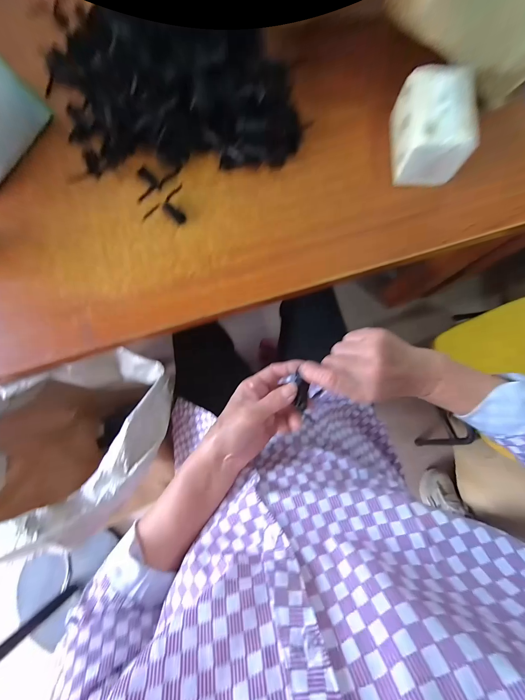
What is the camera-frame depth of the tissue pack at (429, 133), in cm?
39.7
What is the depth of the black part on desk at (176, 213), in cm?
41.6
